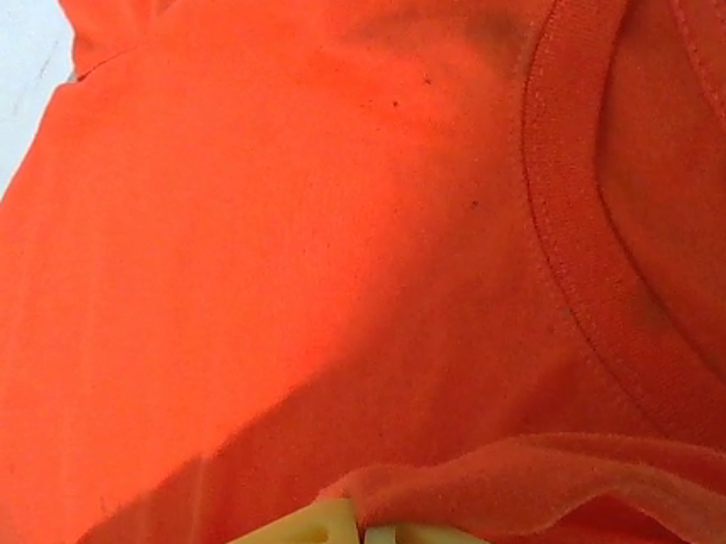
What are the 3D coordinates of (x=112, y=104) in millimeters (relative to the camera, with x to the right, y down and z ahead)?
(-116, -78, 311)

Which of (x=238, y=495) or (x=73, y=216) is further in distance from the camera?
(x=73, y=216)

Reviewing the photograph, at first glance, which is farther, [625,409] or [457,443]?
[457,443]

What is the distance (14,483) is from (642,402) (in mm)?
429

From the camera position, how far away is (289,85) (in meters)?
0.24

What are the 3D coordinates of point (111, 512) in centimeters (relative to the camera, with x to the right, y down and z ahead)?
(-14.0, 13.4, 36.2)

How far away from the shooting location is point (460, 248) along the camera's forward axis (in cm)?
20.4

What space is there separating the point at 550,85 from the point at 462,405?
0.323 ft

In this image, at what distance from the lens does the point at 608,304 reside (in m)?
0.18

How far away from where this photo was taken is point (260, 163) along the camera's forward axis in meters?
0.26

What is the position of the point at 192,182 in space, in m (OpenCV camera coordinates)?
(-0.072, -0.038, 0.284)

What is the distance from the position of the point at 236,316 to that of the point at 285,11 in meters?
0.12

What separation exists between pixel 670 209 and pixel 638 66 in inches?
1.42

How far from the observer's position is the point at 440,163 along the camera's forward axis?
0.671 feet

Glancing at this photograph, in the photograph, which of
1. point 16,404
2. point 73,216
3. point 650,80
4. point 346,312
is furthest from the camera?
point 16,404

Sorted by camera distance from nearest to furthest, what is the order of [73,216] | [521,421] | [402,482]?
[402,482] → [521,421] → [73,216]

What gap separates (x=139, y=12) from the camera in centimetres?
28.7

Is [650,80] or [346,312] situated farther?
[346,312]

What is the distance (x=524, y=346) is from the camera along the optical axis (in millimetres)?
194

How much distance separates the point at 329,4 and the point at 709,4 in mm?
113

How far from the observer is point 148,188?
0.998 ft

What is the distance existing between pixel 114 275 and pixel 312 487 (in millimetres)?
153

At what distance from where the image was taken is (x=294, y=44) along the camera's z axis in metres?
0.23
